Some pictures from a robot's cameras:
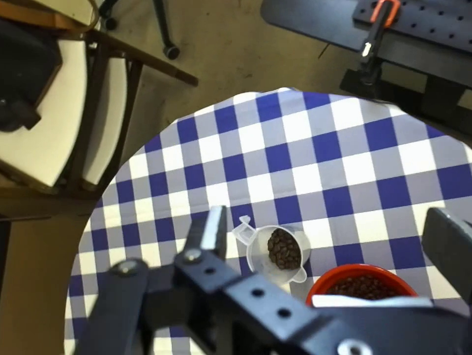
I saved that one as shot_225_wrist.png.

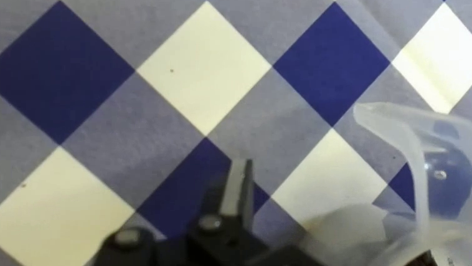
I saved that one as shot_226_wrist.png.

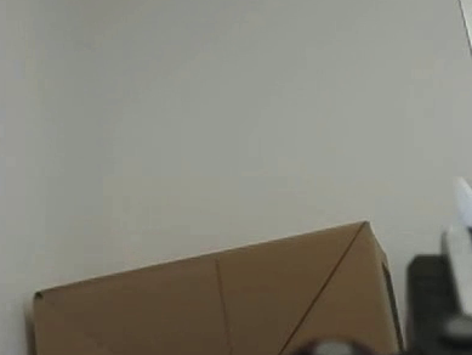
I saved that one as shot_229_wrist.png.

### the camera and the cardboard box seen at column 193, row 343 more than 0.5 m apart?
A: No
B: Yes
B: Yes

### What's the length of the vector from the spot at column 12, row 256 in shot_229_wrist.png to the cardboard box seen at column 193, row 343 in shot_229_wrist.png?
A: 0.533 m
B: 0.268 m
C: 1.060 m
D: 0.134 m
B: 0.268 m

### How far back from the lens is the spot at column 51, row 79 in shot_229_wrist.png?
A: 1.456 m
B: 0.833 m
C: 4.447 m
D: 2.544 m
A: 1.456 m

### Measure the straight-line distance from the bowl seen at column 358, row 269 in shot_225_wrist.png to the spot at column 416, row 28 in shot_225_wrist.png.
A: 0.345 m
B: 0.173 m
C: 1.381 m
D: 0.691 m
A: 0.345 m

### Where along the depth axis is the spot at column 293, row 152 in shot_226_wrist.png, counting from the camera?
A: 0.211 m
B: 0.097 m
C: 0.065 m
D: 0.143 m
A: 0.211 m

